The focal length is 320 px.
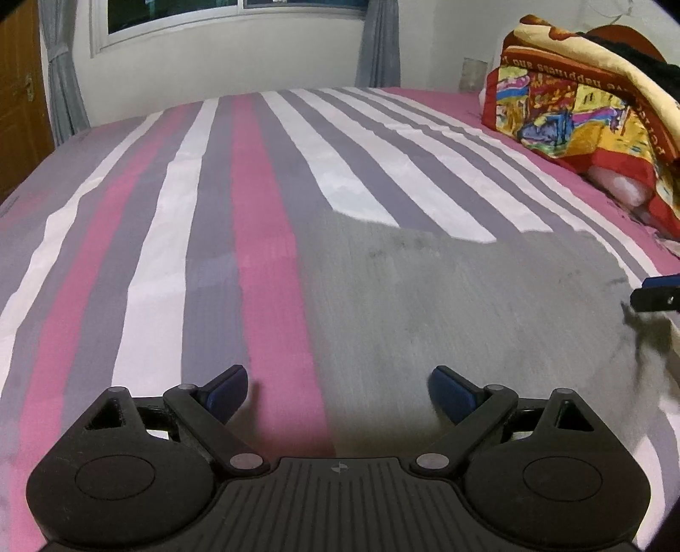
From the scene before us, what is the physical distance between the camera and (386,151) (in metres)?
0.419

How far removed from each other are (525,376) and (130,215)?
38.0cm

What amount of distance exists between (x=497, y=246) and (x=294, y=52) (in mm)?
1737

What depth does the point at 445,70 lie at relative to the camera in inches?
60.06

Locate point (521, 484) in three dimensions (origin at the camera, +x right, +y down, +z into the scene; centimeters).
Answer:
(3.6, 3.8, 4.8)

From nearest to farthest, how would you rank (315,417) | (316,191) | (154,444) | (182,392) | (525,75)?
(154,444)
(182,392)
(315,417)
(316,191)
(525,75)

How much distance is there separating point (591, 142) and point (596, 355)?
0.576m

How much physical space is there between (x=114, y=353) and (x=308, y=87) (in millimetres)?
1817

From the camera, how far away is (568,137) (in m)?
0.506

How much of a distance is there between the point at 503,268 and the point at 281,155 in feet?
1.010

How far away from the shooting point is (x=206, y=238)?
245 millimetres

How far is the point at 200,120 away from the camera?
22.34 inches

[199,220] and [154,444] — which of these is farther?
[199,220]

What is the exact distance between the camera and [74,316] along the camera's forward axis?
0.573ft

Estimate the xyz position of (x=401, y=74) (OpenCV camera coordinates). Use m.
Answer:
(0.367, -1.406, 1.587)

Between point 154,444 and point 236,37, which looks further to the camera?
point 236,37

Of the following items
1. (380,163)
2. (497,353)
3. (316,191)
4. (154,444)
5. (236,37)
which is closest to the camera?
(154,444)

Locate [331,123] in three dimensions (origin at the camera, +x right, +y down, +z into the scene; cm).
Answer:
(-2.2, -32.6, 52.2)

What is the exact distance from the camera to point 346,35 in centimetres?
134.6

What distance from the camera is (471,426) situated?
0.076 metres

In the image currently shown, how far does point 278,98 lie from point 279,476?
3.041ft

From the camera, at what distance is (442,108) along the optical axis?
0.785 meters

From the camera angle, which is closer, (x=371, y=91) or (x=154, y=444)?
(x=154, y=444)
